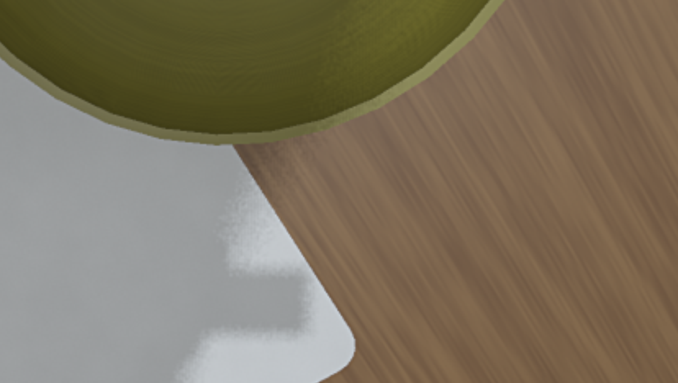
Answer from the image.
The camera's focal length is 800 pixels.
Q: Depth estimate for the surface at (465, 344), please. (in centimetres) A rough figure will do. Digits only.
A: 30
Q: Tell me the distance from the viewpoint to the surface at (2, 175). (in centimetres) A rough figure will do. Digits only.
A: 25
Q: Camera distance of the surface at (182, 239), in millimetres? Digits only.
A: 270
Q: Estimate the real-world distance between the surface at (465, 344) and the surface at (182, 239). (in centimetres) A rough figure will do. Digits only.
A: 11
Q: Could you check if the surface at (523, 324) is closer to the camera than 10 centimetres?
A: No
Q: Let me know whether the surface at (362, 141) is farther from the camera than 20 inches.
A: No
